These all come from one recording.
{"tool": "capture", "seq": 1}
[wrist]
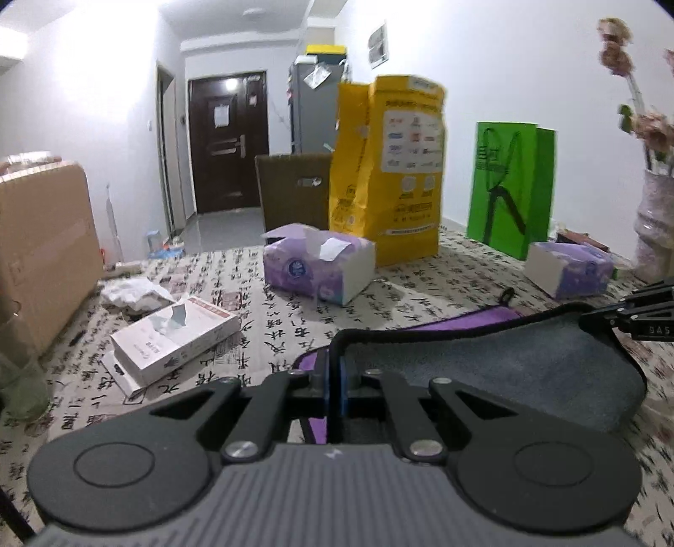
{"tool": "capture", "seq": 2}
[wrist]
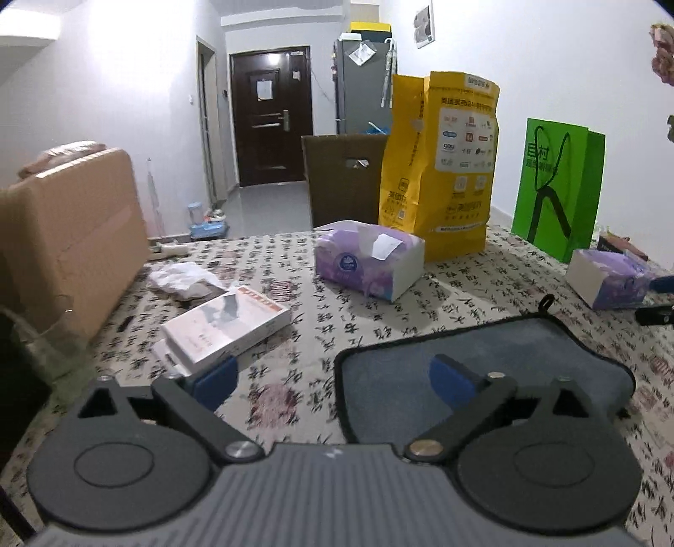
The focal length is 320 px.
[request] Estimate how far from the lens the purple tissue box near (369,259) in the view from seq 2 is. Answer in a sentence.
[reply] It's 39.4 centimeters away.
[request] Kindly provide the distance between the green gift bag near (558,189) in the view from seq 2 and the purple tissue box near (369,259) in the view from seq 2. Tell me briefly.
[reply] Straight line: 43.3 centimeters.
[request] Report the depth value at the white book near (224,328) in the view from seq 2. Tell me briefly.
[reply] 33.3 centimeters from the camera.
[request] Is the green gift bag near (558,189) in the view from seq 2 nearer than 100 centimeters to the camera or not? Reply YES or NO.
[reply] YES.
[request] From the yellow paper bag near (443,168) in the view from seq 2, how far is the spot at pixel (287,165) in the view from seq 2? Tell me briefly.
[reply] Straight line: 434.2 centimeters.
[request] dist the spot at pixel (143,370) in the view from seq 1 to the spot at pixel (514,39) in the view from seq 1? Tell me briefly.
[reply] Looks like 137.6 centimeters.
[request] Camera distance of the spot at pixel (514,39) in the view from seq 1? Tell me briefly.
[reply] Around 75.1 centimeters.
